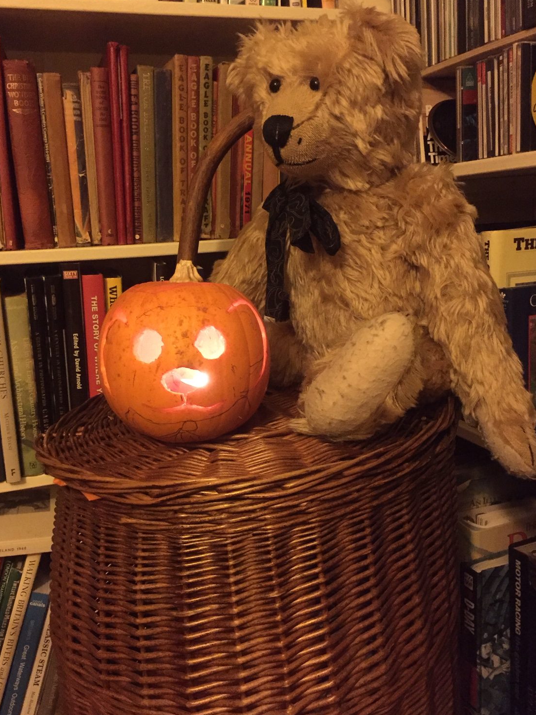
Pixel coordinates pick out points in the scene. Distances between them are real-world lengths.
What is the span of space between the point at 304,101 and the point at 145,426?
1.26 ft

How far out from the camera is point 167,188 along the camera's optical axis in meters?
0.92

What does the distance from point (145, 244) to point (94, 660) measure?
604mm

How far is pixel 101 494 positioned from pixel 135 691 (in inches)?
7.8

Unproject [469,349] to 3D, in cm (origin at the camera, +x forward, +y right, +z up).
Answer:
(61, 21, 1)

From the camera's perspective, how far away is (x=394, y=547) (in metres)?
0.60

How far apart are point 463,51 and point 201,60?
0.43 metres

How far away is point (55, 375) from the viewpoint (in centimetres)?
92

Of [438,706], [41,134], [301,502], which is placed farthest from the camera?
[41,134]

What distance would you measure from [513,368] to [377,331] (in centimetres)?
18

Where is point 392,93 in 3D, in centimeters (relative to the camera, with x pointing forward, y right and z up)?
(63, 14, 30)

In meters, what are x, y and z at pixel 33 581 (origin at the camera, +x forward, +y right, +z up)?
(0.95, -0.39, -0.37)

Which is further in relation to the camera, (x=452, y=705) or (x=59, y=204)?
(x=59, y=204)

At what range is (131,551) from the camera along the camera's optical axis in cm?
56

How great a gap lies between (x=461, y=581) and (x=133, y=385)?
2.00 ft

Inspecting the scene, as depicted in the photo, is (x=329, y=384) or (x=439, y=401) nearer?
(x=329, y=384)

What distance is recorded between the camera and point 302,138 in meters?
0.60

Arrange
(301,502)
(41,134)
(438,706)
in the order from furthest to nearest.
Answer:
(41,134) → (438,706) → (301,502)

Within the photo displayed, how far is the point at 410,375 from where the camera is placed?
61 cm

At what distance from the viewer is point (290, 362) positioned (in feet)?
2.54

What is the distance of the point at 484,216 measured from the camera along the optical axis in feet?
3.56

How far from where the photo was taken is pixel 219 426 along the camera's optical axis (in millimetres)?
590

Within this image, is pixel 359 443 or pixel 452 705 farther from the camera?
pixel 452 705
